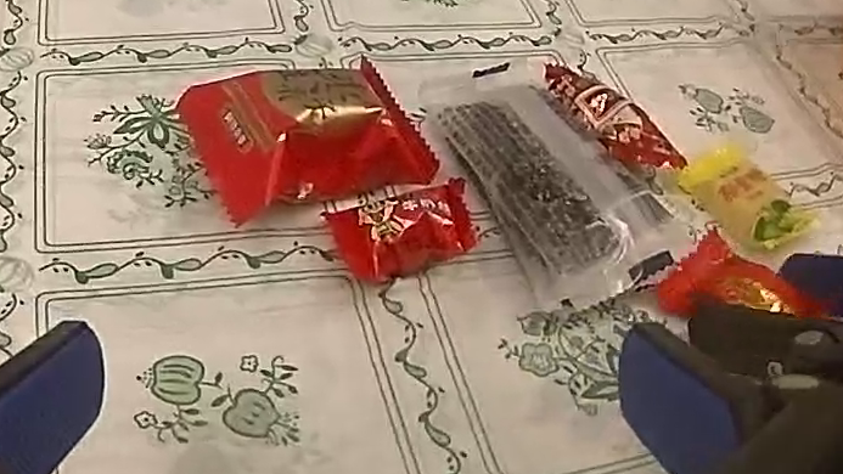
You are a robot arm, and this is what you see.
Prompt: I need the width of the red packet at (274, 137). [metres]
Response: 0.037 m

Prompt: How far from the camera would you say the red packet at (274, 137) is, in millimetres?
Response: 240 mm

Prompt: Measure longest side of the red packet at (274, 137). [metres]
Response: 0.059 m

